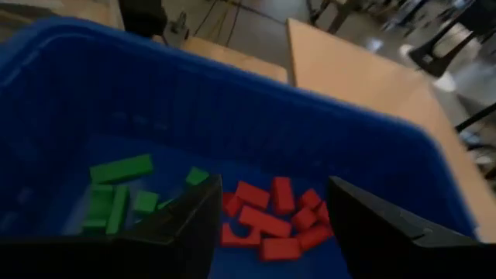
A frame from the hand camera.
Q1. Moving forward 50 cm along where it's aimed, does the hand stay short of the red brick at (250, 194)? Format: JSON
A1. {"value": false}

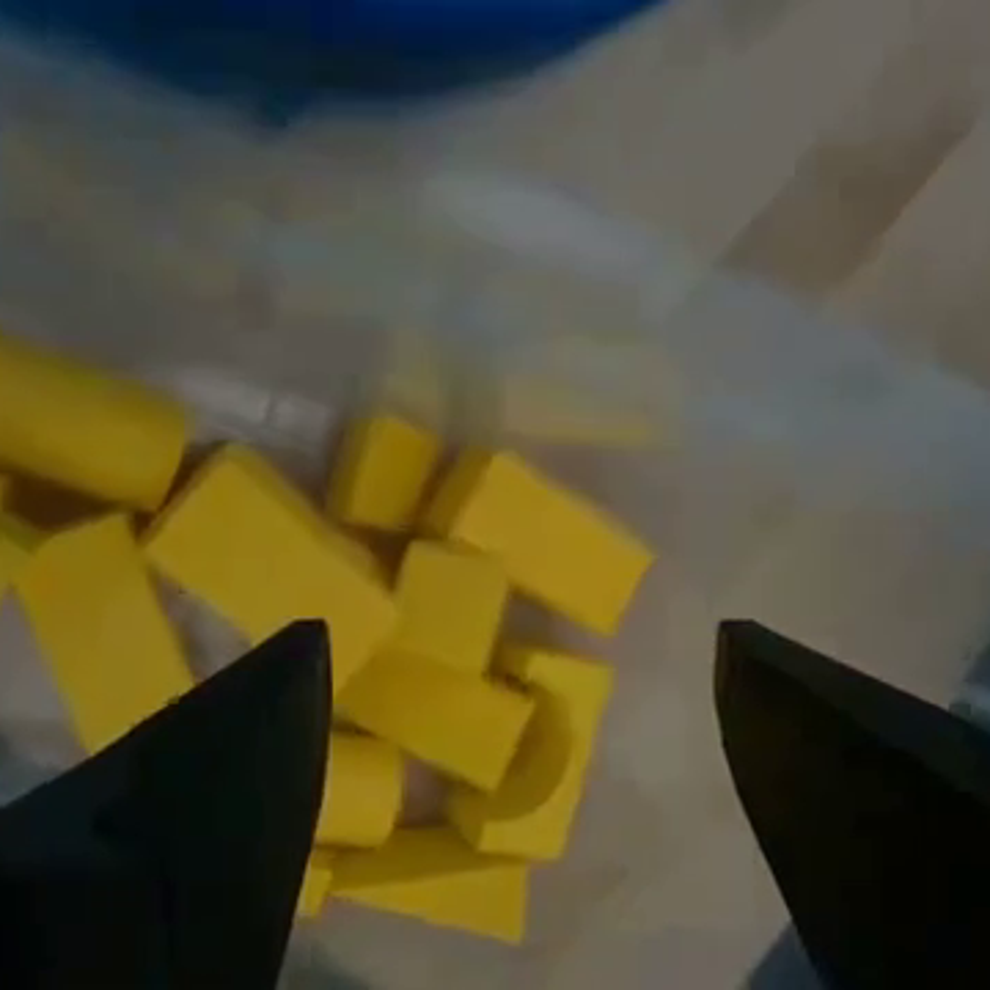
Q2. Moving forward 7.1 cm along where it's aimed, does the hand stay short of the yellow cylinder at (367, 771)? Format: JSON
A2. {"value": true}

